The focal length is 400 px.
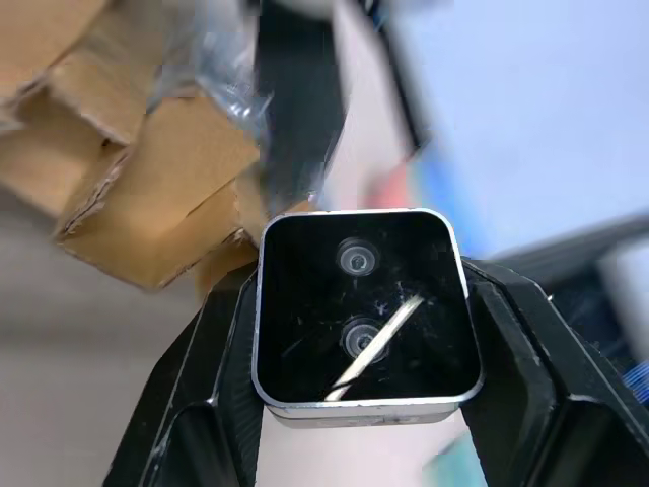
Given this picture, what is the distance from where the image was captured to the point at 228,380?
6.2cm

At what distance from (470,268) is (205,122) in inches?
2.62

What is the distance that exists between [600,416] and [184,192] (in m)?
0.087

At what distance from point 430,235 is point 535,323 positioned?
0.091 feet

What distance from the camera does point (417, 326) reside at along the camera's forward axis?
0.248ft

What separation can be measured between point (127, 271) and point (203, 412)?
44 millimetres

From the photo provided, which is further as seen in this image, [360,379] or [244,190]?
[244,190]

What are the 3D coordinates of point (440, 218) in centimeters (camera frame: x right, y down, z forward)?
(2.6, -0.5, 8.8)

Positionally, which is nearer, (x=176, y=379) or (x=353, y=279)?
(x=176, y=379)

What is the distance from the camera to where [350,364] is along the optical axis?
72 mm

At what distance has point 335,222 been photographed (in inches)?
3.43

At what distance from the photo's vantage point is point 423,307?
7.7 centimetres

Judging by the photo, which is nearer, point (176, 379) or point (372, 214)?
point (176, 379)

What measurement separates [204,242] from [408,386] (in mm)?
52

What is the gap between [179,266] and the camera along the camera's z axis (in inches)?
3.47

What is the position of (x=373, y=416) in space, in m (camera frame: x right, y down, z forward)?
(0.010, 0.034, 0.078)

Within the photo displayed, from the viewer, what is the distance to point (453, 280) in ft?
0.261

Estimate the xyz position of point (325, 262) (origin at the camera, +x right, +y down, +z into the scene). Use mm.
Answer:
(1, 4, 82)

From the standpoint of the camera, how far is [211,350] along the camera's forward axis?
65 millimetres

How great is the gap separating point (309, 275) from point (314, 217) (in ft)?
0.046

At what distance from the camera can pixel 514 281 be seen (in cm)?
7.7
